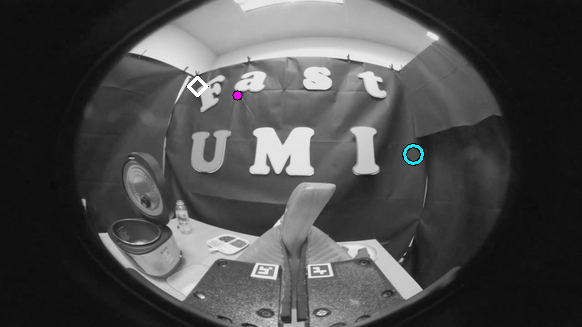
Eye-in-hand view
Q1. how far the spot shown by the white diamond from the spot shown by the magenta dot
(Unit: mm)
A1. ~456 millimetres

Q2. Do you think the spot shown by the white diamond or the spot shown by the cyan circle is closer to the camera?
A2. The spot shown by the cyan circle is nearer.

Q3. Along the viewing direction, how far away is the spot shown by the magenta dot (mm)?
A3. Close to 812 millimetres.

